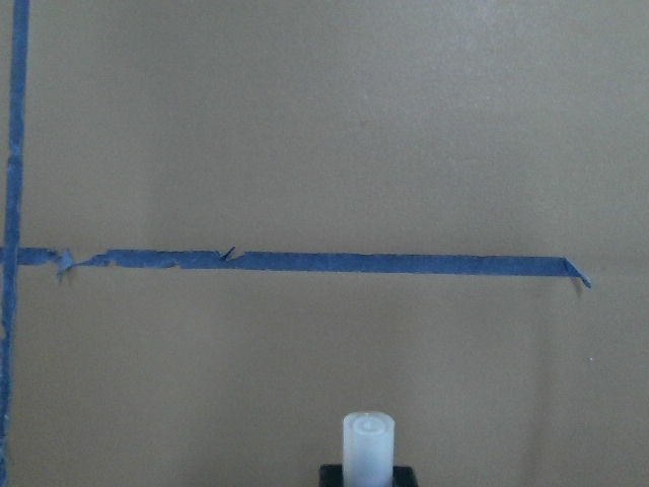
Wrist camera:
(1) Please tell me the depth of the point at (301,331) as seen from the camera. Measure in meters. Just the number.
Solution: 0.253
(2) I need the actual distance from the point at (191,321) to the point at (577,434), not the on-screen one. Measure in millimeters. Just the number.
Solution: 210
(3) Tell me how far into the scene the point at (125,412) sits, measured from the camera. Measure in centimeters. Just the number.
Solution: 26.2
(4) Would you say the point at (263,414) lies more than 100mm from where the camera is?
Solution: yes
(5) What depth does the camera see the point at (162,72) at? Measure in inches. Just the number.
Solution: 10.6
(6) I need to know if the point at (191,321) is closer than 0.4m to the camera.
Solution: yes
